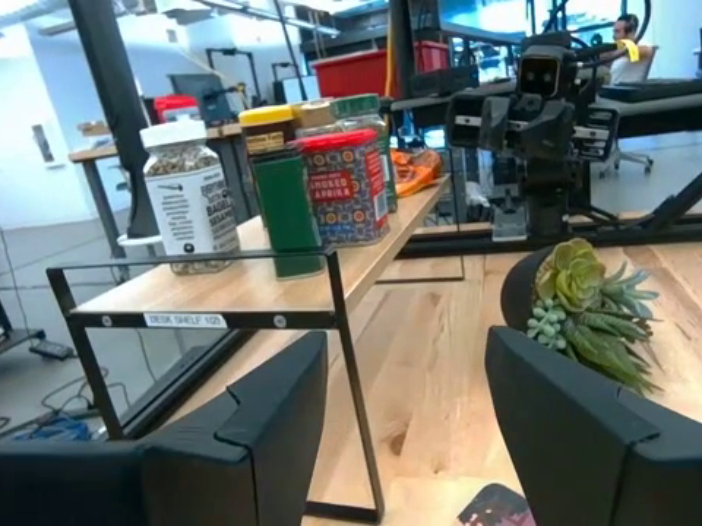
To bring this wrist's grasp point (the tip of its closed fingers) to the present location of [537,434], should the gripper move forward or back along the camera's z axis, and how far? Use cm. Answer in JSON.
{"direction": "back", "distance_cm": 2.9}

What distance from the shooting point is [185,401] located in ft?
1.548

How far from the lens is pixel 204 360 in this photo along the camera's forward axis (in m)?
0.526

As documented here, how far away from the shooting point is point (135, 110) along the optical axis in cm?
180.0

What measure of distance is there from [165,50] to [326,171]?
5.310 meters

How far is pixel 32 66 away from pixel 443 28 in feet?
15.967

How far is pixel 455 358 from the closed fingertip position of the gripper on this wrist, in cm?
37.0

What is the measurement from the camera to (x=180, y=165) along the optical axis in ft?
1.078

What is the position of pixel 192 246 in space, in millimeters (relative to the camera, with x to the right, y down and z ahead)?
(-112, -12, 342)

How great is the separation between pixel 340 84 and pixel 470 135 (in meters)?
1.758

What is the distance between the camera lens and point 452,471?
32.4 cm

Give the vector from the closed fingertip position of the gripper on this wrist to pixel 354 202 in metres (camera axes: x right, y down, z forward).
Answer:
(-0.011, -0.065, 0.240)

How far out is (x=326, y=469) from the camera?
347 mm

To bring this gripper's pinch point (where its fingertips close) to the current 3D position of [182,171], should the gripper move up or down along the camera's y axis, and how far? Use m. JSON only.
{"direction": "up", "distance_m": 0.083}

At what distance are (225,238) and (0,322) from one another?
9.464 feet

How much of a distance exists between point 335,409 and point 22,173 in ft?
17.525

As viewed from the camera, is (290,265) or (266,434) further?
(290,265)

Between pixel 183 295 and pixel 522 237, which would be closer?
pixel 183 295

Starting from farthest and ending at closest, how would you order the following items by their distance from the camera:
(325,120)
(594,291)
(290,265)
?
1. (325,120)
2. (594,291)
3. (290,265)

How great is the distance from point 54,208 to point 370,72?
401.0cm

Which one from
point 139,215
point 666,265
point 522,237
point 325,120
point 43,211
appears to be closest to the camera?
point 325,120

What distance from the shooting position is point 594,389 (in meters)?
0.071

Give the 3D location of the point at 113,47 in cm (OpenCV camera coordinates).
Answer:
(-85.1, -77.4, 173.0)

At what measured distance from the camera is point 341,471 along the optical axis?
1.125 ft

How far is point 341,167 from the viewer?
0.341 metres

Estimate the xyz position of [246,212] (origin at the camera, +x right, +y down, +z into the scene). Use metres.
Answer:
(-0.605, -0.292, 2.790)

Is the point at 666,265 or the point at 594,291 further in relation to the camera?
the point at 666,265
